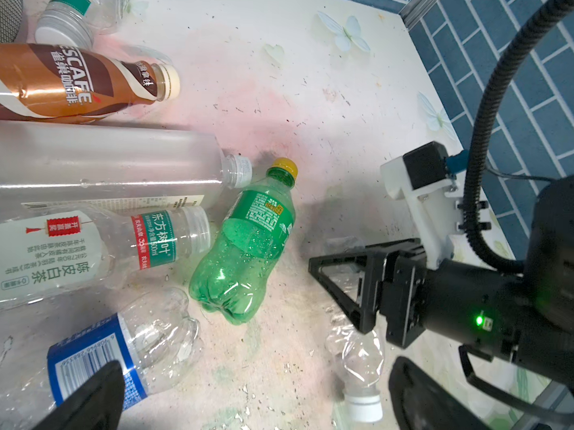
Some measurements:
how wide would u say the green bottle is About 5.8 centimeters
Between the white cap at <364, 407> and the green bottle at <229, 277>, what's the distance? About 18.8 centimeters
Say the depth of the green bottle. About 21.6 centimeters
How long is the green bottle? About 15.8 centimeters
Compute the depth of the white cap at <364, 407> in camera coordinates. About 26.5 centimeters
